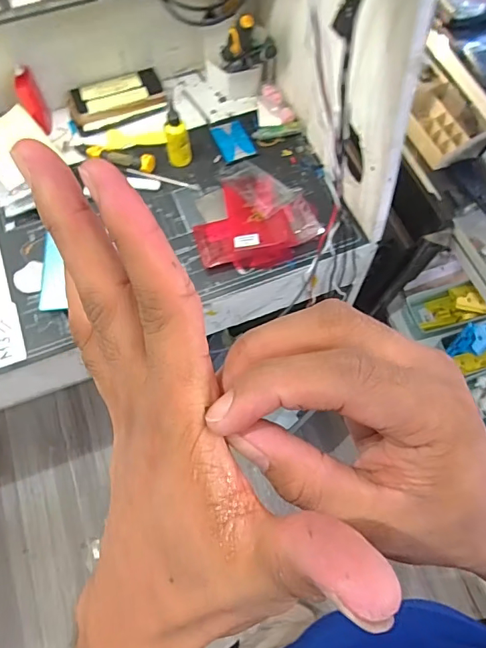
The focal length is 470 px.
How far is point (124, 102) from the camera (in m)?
0.81
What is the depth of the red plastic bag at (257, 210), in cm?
74.6
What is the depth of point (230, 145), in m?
0.80
